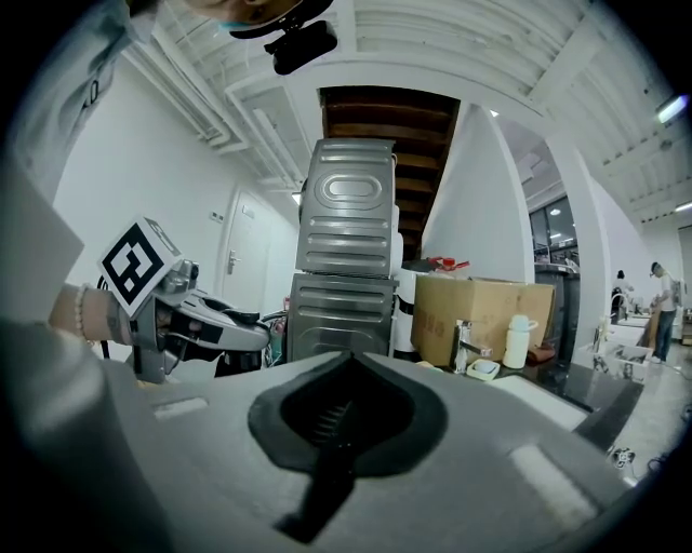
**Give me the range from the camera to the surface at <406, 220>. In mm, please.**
~2206 mm

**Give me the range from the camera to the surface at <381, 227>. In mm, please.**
~790 mm

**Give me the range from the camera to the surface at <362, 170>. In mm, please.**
~818 mm

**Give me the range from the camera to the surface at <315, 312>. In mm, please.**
~782 mm

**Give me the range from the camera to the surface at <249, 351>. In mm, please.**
~157 mm

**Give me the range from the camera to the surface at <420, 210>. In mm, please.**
~1942 mm

